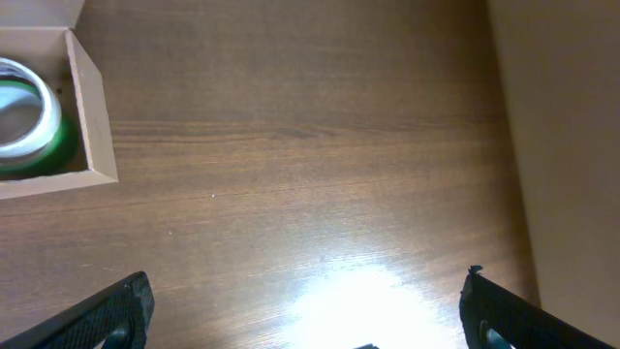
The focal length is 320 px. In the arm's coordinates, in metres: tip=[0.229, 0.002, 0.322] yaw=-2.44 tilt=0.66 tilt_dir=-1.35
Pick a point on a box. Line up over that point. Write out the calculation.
Box: at (40, 44)
Spot straight below the gripper: (221, 235)
Gap right in the image: about -0.186 m
Gap up in the image: about 0.189 m
Image right, in the arm's axes = (cos(yaw), sin(yaw)) = (cos(-2.44), sin(-2.44)) = (-0.764, -0.645)
Image up, in the arm's axes = (-sin(yaw), cos(yaw)) = (0.645, -0.764)
Move = gap right * image right + gap up * image up = -0.186 * (-0.764, -0.645) + 0.189 * (0.645, -0.764) = (0.264, -0.024) m
Target = tip + move = (0.229, 0.002) + (0.264, -0.024) = (0.493, -0.022) m
Distance to move = sqrt(0.264^2 + (-0.024)^2) = 0.265 m
Lined up before moving (within 0.02 m)? 0.265 >= 0.02, so no
